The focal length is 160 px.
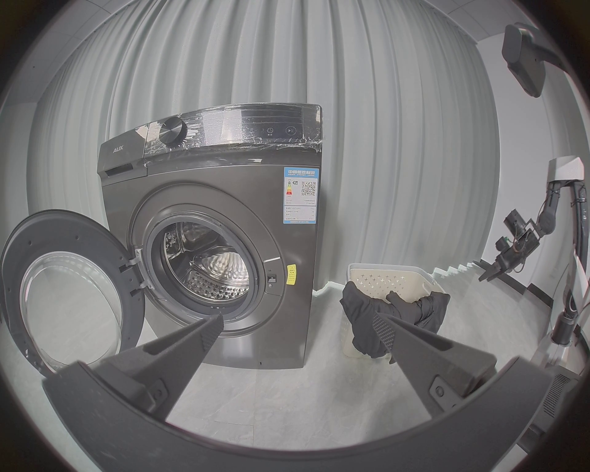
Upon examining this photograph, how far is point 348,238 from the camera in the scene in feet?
3.169

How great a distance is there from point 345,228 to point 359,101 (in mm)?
757

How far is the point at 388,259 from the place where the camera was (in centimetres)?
105.2

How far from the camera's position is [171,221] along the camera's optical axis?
30.9 centimetres

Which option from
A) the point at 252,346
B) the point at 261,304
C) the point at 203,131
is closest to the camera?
the point at 203,131

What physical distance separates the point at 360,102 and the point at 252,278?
1014mm

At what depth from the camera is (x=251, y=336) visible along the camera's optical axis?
43.2 centimetres

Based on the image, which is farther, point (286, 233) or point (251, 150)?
point (286, 233)

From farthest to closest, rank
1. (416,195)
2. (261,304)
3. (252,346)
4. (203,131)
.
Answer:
(416,195) > (252,346) > (261,304) > (203,131)

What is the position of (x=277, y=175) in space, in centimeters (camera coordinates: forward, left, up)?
(28.8, 3.3, 11.2)

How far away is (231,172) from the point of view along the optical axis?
28.0cm

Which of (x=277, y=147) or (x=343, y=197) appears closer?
(x=277, y=147)

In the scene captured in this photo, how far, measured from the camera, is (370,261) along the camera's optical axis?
1021mm

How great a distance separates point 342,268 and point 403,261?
51.5 centimetres

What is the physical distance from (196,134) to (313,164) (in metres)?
0.235

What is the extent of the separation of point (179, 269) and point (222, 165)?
49.0 cm

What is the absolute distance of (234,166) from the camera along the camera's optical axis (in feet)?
0.907

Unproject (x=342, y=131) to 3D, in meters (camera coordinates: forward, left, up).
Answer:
(0.774, -0.268, 0.578)

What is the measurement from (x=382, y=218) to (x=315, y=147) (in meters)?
0.827

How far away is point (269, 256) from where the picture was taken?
0.355 metres

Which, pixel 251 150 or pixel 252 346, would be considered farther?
pixel 252 346

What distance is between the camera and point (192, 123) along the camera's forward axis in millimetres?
240

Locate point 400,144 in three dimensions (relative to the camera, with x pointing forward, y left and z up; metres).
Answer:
(0.756, -0.622, 0.536)
